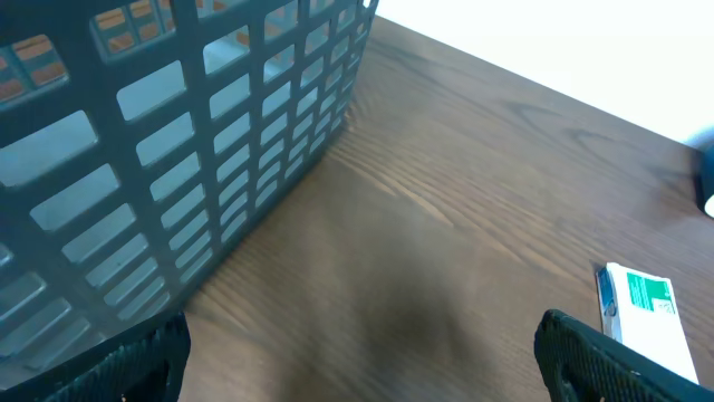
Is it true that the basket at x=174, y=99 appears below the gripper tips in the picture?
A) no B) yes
A) no

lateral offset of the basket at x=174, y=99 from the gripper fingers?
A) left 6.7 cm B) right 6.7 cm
A) left 6.7 cm

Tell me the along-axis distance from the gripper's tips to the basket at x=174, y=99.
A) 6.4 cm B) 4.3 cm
A) 6.4 cm

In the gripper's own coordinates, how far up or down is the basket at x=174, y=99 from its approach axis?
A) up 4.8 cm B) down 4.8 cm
A) up 4.8 cm

